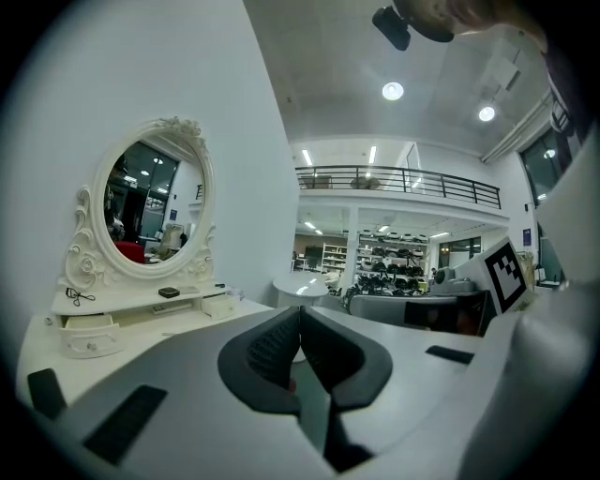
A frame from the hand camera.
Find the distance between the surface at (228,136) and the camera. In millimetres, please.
350 millimetres
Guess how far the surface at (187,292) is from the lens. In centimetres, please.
28.7 centimetres
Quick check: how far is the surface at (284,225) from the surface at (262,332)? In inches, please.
31.4 inches
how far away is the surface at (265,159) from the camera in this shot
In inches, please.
22.9 inches
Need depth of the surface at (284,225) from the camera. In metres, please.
0.852 metres
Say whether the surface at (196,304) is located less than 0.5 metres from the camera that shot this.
yes
